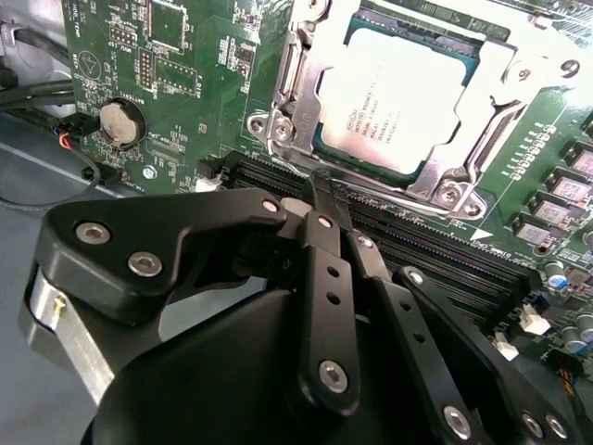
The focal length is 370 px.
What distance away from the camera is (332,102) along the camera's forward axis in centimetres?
13.3

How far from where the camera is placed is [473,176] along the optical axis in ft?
0.44

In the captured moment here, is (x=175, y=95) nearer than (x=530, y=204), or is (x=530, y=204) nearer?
(x=530, y=204)

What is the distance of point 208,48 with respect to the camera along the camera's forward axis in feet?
0.47

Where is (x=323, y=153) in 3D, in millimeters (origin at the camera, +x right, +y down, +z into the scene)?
(12, -27, 147)

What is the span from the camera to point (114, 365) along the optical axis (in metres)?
0.06

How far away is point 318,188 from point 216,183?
49 millimetres

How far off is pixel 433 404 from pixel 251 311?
38mm

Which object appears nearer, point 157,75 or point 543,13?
point 543,13

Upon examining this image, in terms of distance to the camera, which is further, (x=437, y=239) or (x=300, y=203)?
(x=437, y=239)

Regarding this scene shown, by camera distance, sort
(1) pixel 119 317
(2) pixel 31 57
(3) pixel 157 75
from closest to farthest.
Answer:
(1) pixel 119 317
(3) pixel 157 75
(2) pixel 31 57

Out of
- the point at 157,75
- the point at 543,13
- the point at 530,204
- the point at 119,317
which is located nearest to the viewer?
the point at 119,317

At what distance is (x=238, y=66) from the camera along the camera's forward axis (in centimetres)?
14.4

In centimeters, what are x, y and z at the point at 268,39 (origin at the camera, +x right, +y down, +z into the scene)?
(-1.0, -6.7, 13.5)

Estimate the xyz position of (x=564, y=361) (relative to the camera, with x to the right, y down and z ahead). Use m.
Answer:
(0.126, 0.066, 0.170)

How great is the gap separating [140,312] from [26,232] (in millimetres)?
135

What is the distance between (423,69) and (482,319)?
0.12 m

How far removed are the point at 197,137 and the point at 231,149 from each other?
0.02 m

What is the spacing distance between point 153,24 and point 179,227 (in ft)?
0.35

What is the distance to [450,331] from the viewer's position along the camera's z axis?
0.10 meters

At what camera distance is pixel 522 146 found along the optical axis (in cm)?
12.7

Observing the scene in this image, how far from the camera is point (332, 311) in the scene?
7.8 cm

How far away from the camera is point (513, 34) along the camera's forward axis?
109mm
